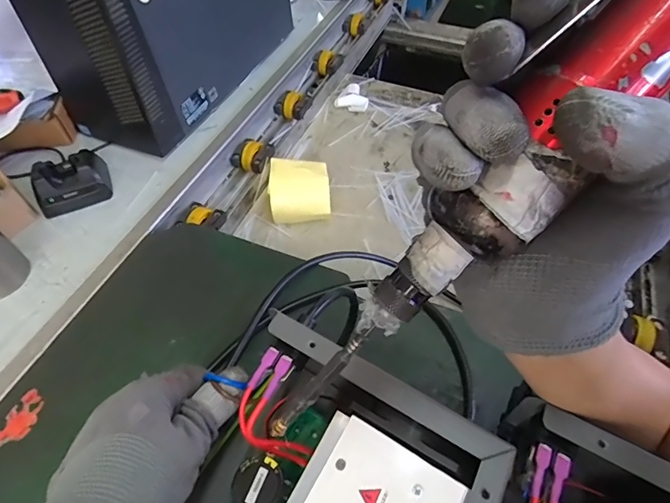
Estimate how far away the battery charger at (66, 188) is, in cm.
56.3
